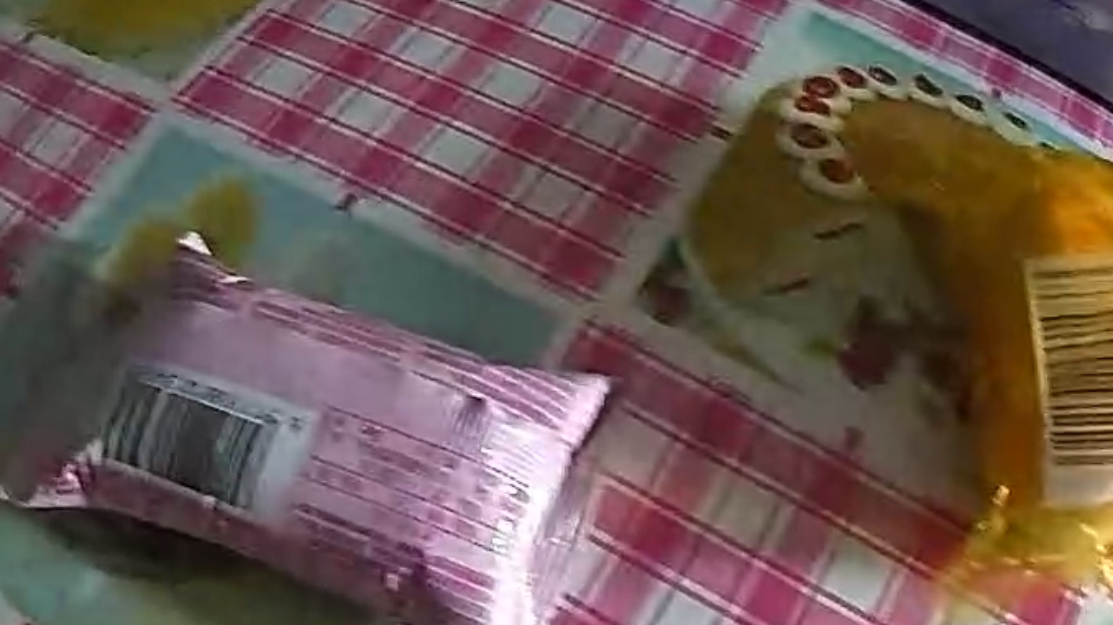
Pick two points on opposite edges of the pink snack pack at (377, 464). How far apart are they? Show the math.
Physical span ~ 8.3 cm
Opposite edges: (128, 359), (559, 541)
Span in the image = sqrt((559 - 128)**2 + (541 - 359)**2) = 468 px
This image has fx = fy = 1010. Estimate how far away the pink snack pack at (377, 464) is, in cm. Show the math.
Depth = focal length * physical span / span in the image = 1010 * 8.3 / 468 = 17.9 cm
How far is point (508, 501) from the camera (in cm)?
16.5
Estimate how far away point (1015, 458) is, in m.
0.163
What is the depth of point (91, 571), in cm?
19.3
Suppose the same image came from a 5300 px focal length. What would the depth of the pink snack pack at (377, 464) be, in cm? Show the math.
Depth = focal length * physical span / span in the image = 5300 * 8.3 / 468 = 94.0 cm
